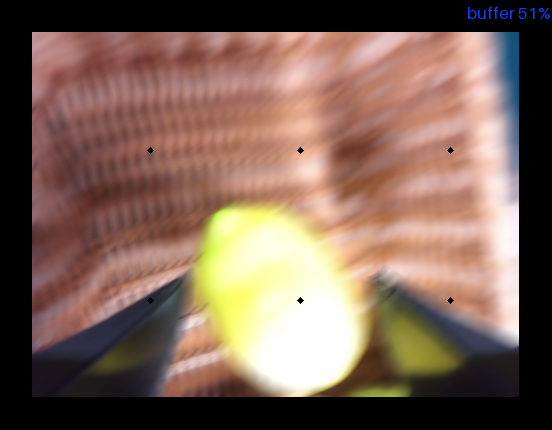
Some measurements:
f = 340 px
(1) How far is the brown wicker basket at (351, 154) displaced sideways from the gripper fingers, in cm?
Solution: 4 cm right
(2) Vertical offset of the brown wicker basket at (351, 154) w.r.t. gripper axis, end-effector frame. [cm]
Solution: 4 cm up
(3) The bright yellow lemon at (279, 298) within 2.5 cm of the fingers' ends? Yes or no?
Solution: Yes
